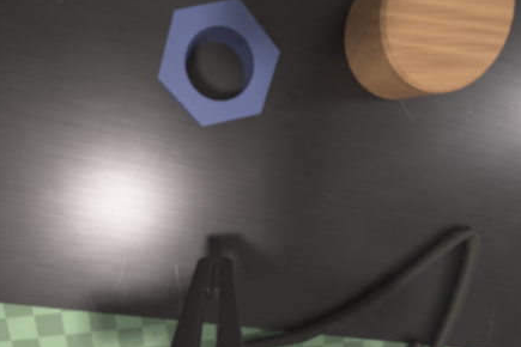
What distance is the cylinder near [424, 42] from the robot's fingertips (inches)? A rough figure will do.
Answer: Looks like 4 inches.
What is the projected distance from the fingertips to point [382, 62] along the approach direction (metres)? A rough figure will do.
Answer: Close to 0.04 metres.
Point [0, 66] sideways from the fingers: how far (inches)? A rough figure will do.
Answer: Roughly 3 inches left for point [0, 66].
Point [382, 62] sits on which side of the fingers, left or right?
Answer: right
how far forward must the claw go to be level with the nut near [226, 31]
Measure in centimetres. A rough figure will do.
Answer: 4 centimetres more.
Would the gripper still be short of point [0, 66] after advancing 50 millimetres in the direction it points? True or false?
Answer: false
